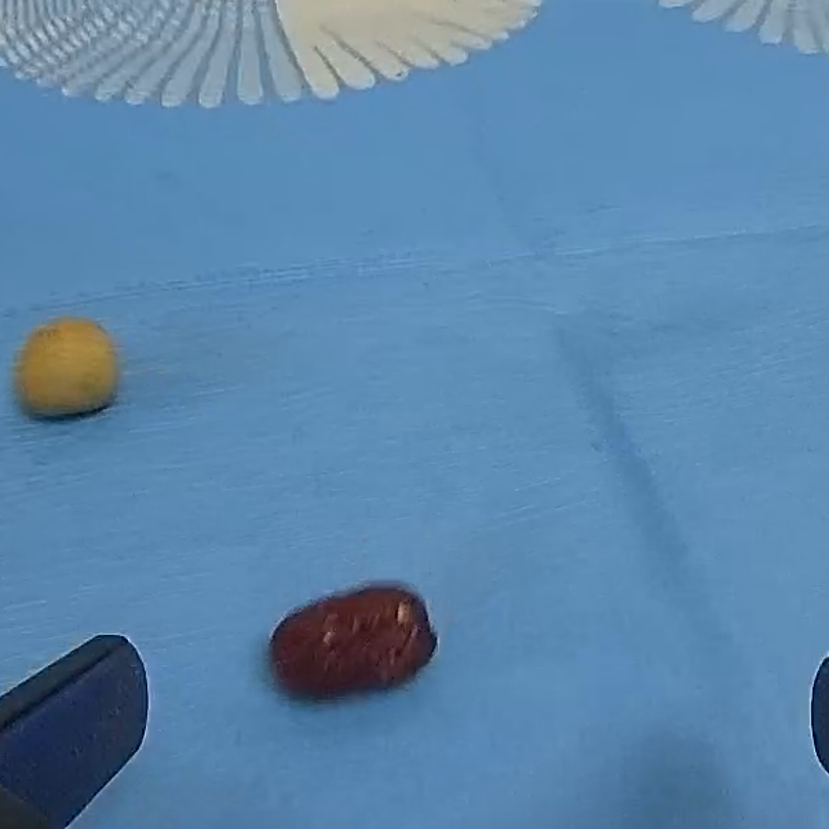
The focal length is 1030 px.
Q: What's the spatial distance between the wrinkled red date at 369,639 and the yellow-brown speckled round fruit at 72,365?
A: Around 0.108 metres.
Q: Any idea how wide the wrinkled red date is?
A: Around 0.019 metres.
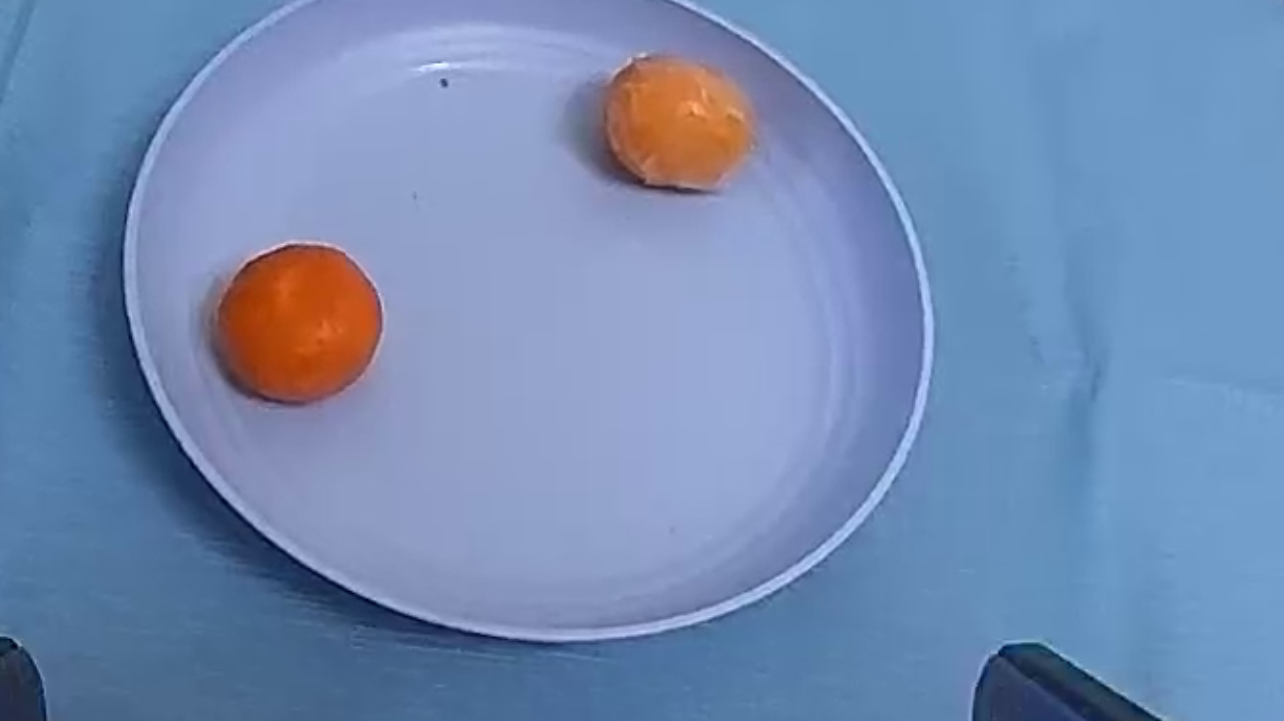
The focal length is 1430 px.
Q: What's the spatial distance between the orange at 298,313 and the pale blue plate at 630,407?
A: Around 0.086 metres.
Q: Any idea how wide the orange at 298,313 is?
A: Around 0.038 metres.
